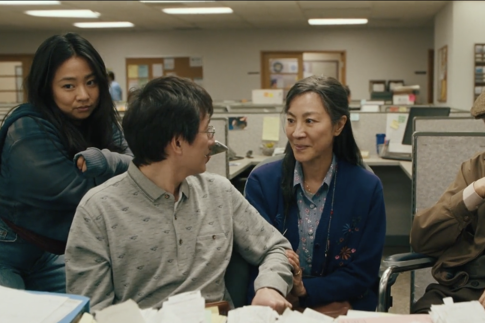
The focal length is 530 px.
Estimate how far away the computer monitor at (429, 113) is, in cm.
366.6
